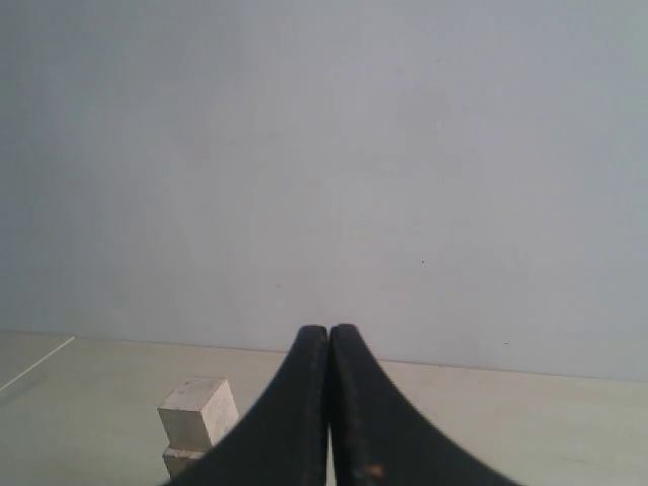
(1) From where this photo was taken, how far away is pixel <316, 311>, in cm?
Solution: Looks like 76.4 cm.
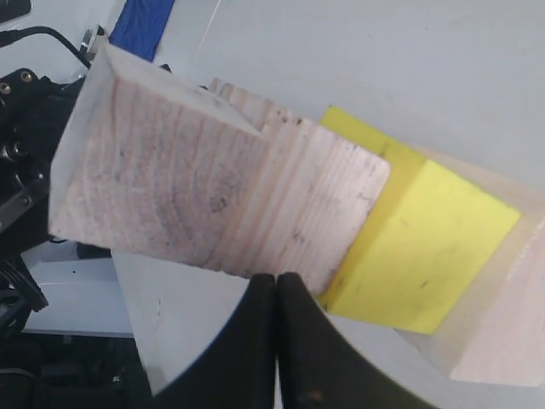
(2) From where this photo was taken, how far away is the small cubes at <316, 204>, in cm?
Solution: Looks like 12.3 cm.
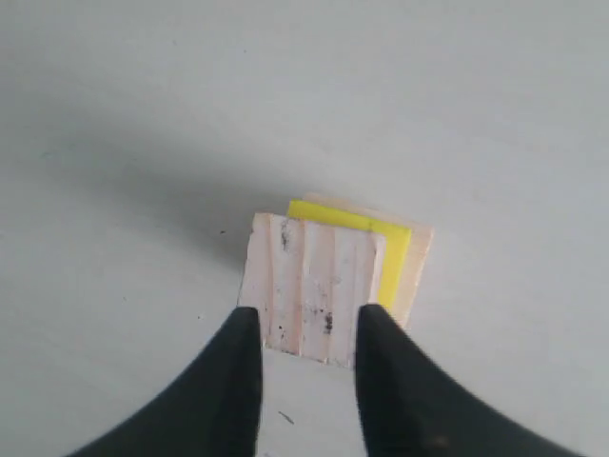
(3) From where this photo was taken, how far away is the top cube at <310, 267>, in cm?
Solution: Looks like 17.7 cm.
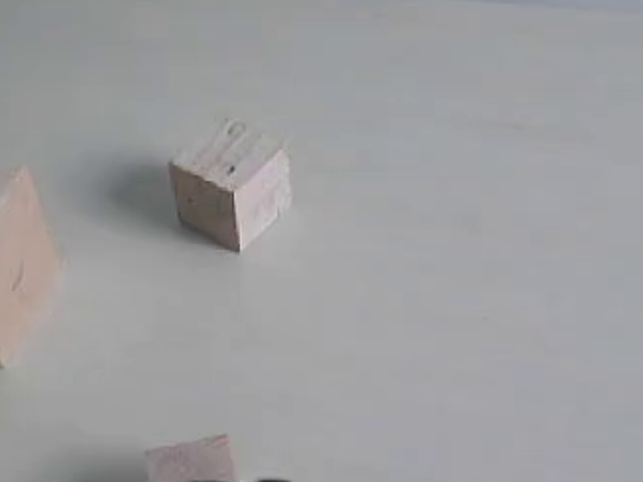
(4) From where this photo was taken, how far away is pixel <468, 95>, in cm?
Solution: Looks like 65.6 cm.
